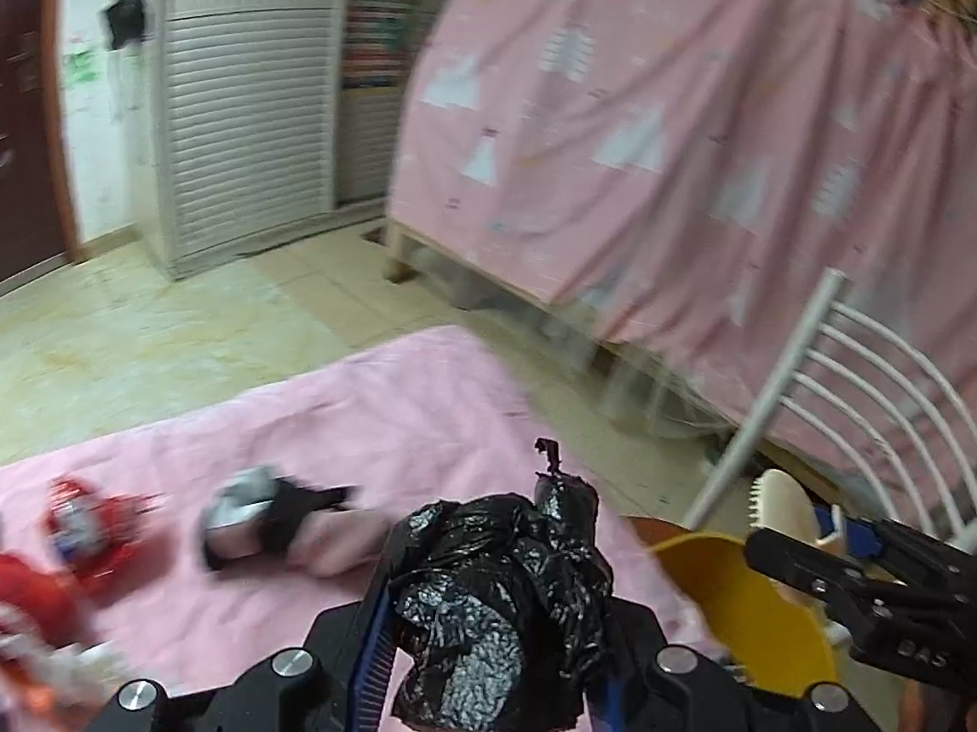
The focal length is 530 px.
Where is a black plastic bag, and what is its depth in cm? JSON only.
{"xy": [502, 586], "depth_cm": 9.3}
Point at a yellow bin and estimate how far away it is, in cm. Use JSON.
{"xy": [780, 644], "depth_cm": 43.0}
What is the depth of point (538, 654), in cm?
8.5
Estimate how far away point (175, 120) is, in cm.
134.9
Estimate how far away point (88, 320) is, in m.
1.523
